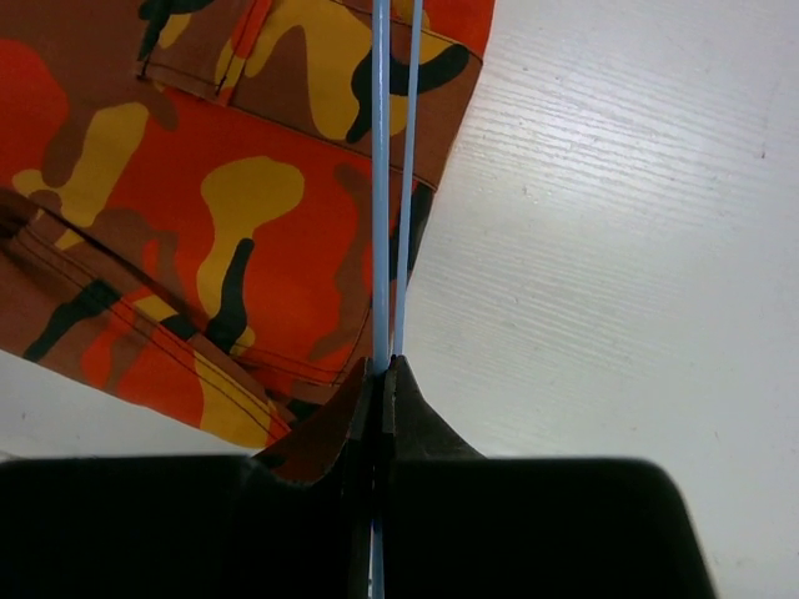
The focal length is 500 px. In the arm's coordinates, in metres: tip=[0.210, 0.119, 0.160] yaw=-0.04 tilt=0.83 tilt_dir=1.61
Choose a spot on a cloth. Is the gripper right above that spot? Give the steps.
Cloth: pixel (187, 140)
Where the gripper would land: (415, 323)
Error right in the picture ~ -0.114 m
Error up in the picture ~ 0.100 m
Picture right, in the arm's axes = (cos(yaw), sin(yaw)) = (cos(-0.04), sin(-0.04)) = (0.999, -0.040)
Picture up, in the arm's axes = (-sin(yaw), cos(yaw)) = (0.040, 0.999)
Move = error right * picture right + error up * picture up = -0.114 * (0.999, -0.040) + 0.100 * (0.040, 0.999) = (-0.110, 0.104) m
New position = tip + move = (0.210, 0.119) + (-0.110, 0.104) = (0.100, 0.223) m
Length of the move = sqrt((-0.110)**2 + 0.104**2) = 0.151 m
Lined up (within 0.02 m)? 0.151 >= 0.02, so no
